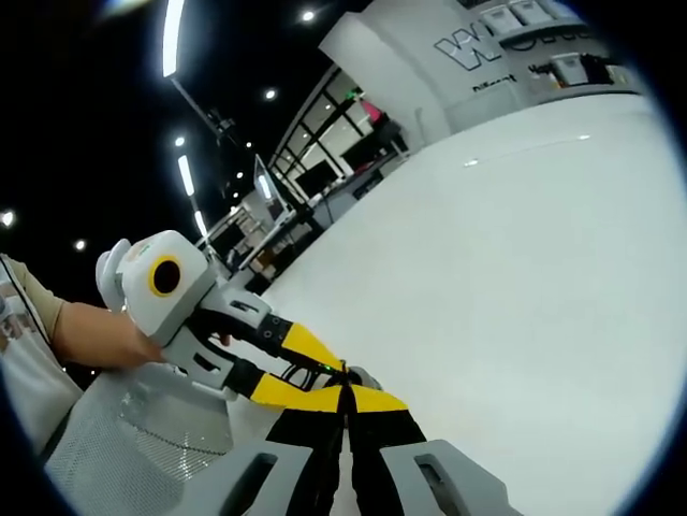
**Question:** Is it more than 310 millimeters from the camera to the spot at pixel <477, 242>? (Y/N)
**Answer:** N

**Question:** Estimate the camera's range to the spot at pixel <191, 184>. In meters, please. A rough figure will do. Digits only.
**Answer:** 2.34

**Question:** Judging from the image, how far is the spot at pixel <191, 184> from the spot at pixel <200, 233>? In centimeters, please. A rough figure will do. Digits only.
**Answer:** 163

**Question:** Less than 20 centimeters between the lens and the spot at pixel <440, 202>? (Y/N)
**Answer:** N

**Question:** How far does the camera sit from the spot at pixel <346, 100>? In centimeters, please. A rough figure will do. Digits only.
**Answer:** 253

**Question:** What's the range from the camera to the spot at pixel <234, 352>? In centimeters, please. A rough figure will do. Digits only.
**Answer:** 39

